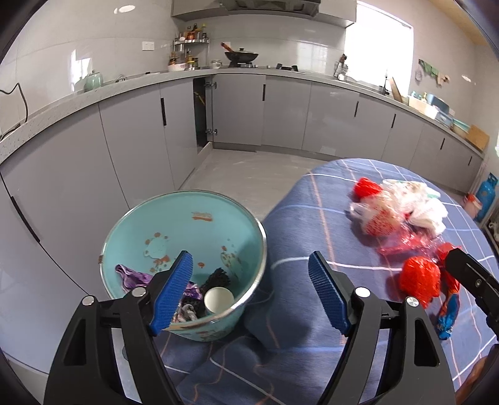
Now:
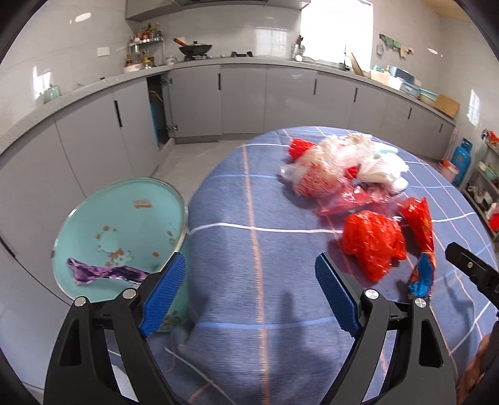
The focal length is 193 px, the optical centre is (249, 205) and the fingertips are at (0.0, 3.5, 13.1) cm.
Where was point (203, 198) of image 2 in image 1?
[285, 228]
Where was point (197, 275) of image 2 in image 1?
[293, 306]
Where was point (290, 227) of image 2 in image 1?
[360, 264]
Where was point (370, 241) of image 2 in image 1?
[421, 282]
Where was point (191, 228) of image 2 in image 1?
[278, 258]
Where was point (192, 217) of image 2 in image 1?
[278, 247]
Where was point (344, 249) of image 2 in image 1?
[399, 286]
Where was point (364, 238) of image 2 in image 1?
[418, 279]
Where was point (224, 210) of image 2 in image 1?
[308, 244]
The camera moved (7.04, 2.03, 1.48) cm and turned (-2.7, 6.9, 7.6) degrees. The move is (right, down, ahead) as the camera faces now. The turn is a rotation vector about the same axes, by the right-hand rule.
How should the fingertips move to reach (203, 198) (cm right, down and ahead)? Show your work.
In image 1: (285, 228)
Lens distortion: small
Without the rotation = (285, 228) rotated by (2.7, -6.9, -7.6) degrees = (263, 215)
Parallax in x = 263 - 203 = 60 px
Pixels from centre = 263 - 249 = 14 px
Depth = (focal length * move right - pixels from centre * move ahead) / parallax = (193 * 7.04 - 14 * 1.48) / 60 = (1358.72 - 20.72) / 60 = 1338 / 60 = 22.3 cm
Right of the camera ≈ -5.5 cm
Down from the camera ≈ -0.8 cm
From the fingertips = (right, down, depth) - fingertips = (-5.5, -0.8, 22.3) - (0.0, 3.5, 13.1) = (-5.5, -4.3, 9.2) cm
Between the fingers? no
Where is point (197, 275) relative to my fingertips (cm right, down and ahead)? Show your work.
In image 1: (293, 306)
Lens distortion: too large to triangulate
Estimated depth ≈ 13.9 cm
Right of the camera ≈ -4.1 cm
Down from the camera ≈ 5.5 cm
From the fingertips = (right, down, depth) - fingertips = (-4.1, 5.5, 13.9) - (0.0, 3.5, 13.1) = (-4.1, 2.0, 0.8) cm
Between the fingers? no
